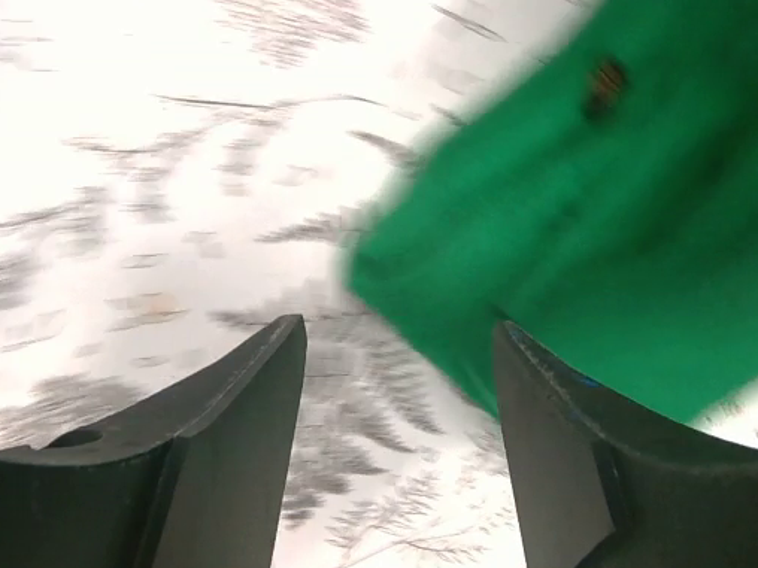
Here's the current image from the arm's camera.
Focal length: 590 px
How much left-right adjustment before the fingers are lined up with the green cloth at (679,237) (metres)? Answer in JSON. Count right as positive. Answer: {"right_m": 0.094}
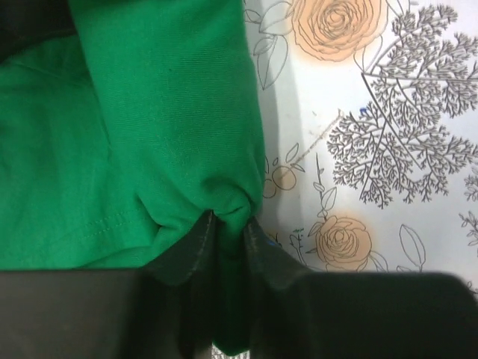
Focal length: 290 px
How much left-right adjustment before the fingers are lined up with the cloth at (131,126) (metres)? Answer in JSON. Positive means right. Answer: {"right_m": -0.044}
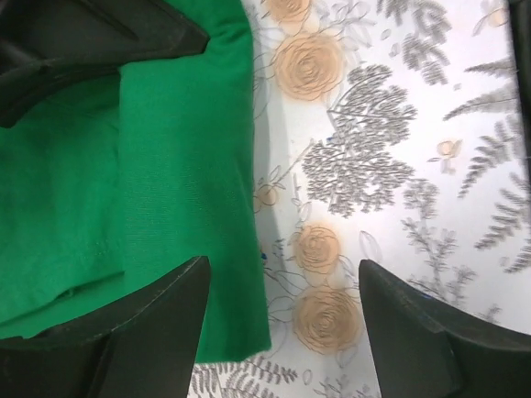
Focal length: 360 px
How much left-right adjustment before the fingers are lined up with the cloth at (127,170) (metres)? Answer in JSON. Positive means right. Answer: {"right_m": -0.077}
